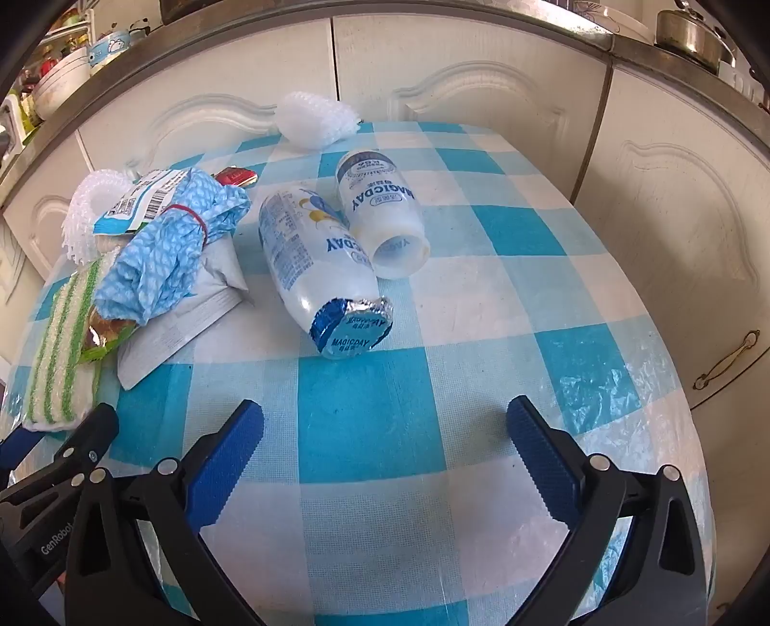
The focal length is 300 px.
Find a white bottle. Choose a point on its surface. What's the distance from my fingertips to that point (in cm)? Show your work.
Where the fingertips would meet: at (389, 400), depth ≈ 12.9 cm
White bottle: at (325, 279), depth ≈ 10.2 cm
Forward = object depth − fingertip depth = 10.2 − 12.9 = -2.7 cm
Right of the fingertips ≈ -2.3 cm
Down from the fingertips ≈ -5.0 cm
Distance = √(forward² + right² + down²) = √((-2.7)² + (-2.3)² + (-5.0)²) = 6.1 cm
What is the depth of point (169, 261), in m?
0.101
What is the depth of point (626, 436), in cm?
10.0
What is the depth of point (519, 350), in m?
0.129
